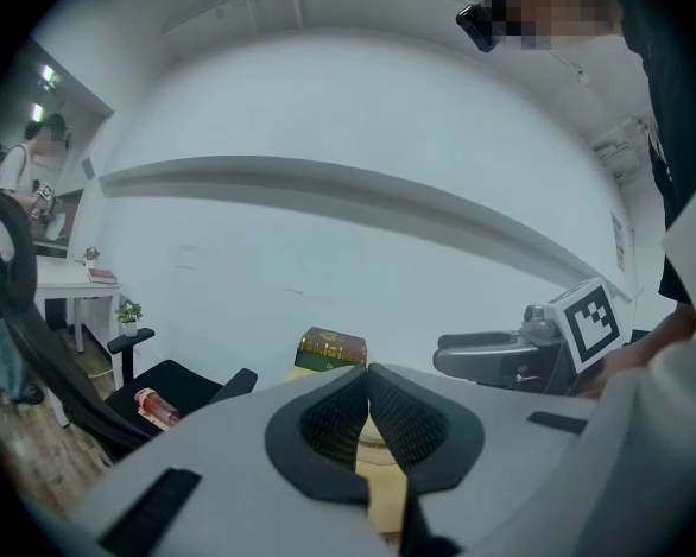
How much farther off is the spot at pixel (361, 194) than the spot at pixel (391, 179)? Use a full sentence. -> The camera's distance to the spot at pixel (361, 194) is greater than its distance to the spot at pixel (391, 179) by 5.3 in.
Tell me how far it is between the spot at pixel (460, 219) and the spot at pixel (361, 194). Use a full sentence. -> The direct distance between the spot at pixel (460, 219) and the spot at pixel (361, 194) works out to 19.3 in.
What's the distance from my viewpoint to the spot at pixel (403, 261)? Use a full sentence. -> The camera depth at the spot at pixel (403, 261) is 29.2 in.
